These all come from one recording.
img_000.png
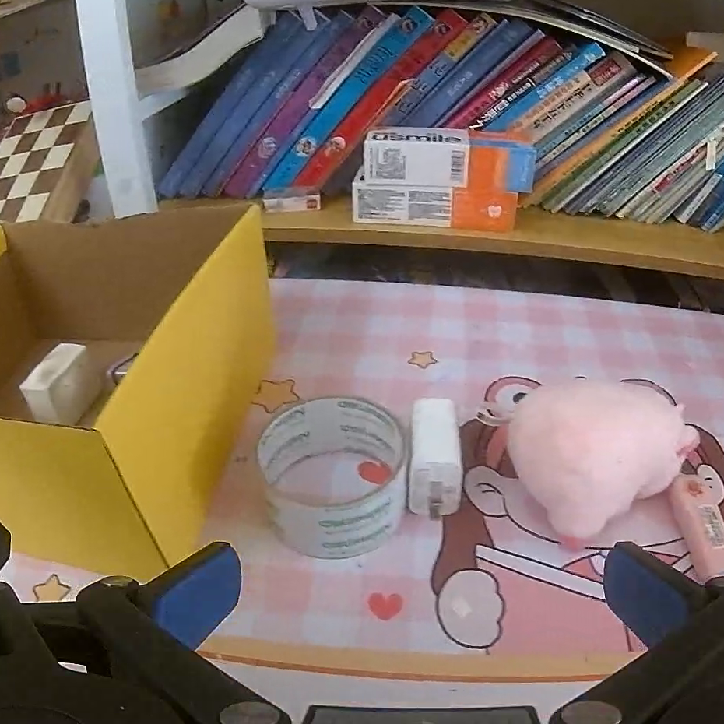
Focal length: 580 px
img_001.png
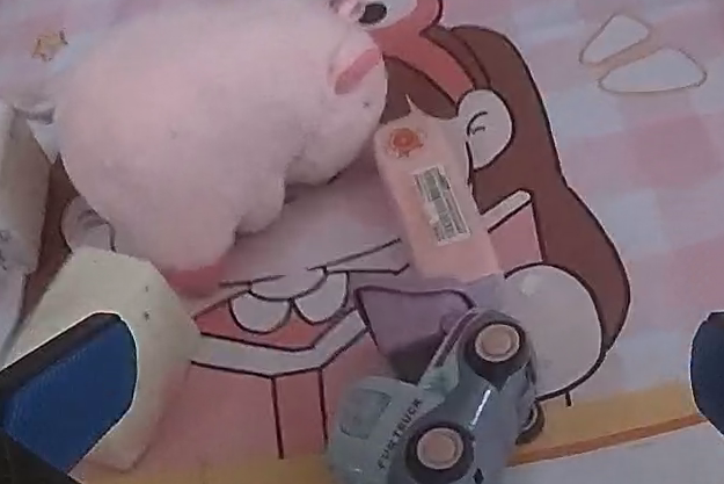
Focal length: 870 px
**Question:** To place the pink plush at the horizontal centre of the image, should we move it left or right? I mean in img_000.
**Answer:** left

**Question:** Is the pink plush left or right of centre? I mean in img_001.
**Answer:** left

